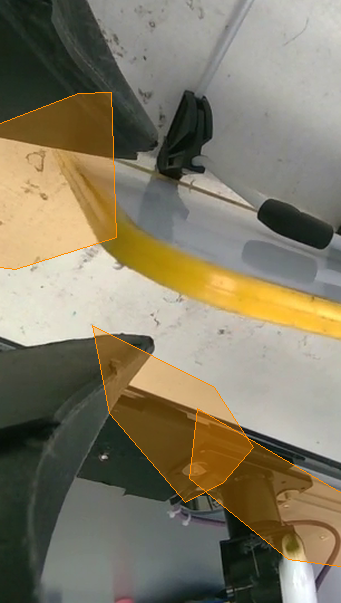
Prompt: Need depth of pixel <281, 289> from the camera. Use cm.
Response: ~8.2 centimeters

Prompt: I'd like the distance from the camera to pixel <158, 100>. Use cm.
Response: ~25.7 centimeters

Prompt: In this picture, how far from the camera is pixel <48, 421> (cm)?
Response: ~7.6 centimeters

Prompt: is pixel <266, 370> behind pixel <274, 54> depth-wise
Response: Yes

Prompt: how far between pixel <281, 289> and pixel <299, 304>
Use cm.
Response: ~0.4 centimeters

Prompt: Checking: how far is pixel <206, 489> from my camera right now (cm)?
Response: ~58.6 centimeters

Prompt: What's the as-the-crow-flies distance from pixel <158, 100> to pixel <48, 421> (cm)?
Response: ~22.2 centimeters

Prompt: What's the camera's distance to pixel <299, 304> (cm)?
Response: ~8.2 centimeters

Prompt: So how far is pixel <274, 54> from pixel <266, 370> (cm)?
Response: ~28.4 centimeters

